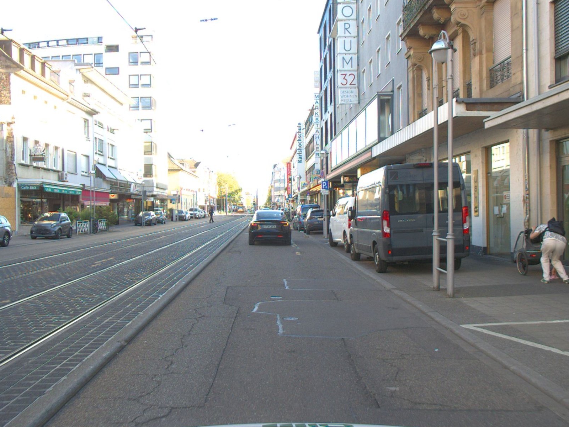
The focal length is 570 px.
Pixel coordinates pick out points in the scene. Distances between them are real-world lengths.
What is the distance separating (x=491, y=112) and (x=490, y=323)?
8299 millimetres

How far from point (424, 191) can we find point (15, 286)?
29.0 feet

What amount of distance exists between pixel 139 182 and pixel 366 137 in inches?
1762

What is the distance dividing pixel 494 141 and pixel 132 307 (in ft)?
38.8

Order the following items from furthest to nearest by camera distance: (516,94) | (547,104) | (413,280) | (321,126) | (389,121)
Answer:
1. (321,126)
2. (389,121)
3. (516,94)
4. (413,280)
5. (547,104)

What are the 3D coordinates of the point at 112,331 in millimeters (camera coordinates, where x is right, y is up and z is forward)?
(-1997, -1310, 6657)

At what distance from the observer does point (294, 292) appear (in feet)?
35.0

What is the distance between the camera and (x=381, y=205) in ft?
43.5

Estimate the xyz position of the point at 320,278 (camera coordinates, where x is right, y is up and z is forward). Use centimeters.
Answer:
(79, -137, 1265)

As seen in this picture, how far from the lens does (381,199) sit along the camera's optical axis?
1332 centimetres

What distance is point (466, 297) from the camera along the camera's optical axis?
32.0 feet

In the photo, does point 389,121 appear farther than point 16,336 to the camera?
Yes

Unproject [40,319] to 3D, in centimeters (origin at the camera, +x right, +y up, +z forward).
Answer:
(-330, -136, 774)

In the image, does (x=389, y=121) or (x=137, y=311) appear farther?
(x=389, y=121)

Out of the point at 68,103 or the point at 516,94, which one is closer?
the point at 516,94

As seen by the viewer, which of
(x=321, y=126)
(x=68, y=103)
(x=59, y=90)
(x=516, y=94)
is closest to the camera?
(x=516, y=94)

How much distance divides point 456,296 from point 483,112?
6.43 metres

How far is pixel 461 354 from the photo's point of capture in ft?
20.5

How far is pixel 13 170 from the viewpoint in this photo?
3752 centimetres

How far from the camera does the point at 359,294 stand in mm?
10449

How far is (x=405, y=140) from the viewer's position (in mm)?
20369

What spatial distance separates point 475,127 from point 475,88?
54.4 inches

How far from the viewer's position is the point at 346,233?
20.7m
